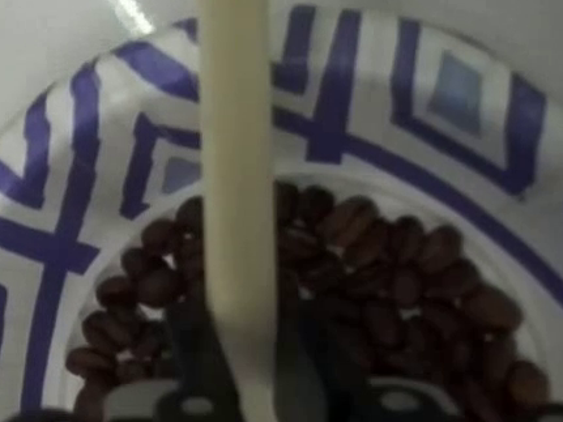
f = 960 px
Question: Range to pixel (378, 116)? Round it.
Answer: 19 centimeters or so.

Question: Tell me the distance between the camera and pixel (481, 244). Round it.
Answer: Pixel (481, 244) sits about 20 centimeters away.

Question: How far from the camera would you say pixel (515, 29) is? Round it.
Answer: Looks like 21 centimeters.

Question: distance camera pixel (460, 375)
Round it.
Answer: The depth is 20 centimeters.

Question: From this vantage point, how far off is pixel (180, 244)? Round it.
Answer: I'd say 20 centimeters.

